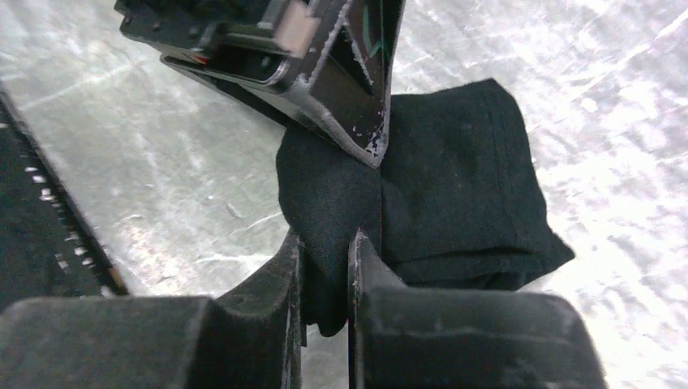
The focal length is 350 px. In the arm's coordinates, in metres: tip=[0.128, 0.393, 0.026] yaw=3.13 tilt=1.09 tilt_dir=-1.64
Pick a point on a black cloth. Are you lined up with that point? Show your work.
Black cloth: at (448, 207)
Spot straight below the gripper: (336, 237)
Gap right in the image ≈ 0.054 m
Gap up in the image ≈ 0.016 m
Image right, in the arm's axes = (cos(yaw), sin(yaw)) = (cos(3.13), sin(3.13)) = (-1.000, 0.012)
Image up, in the arm's axes = (-sin(yaw), cos(yaw)) = (-0.012, -1.000)
Move = gap right × image right + gap up × image up = 0.054 × (-1.000, 0.012) + 0.016 × (-0.012, -1.000) = (-0.054, -0.015) m
Target = tip + move = (0.128, 0.393) + (-0.054, -0.015) = (0.074, 0.378) m
Distance to move = √((-0.054)² + (-0.015)²) = 0.056 m
Lined up (within 0.02 m)? 0.056 ≥ 0.02, so no
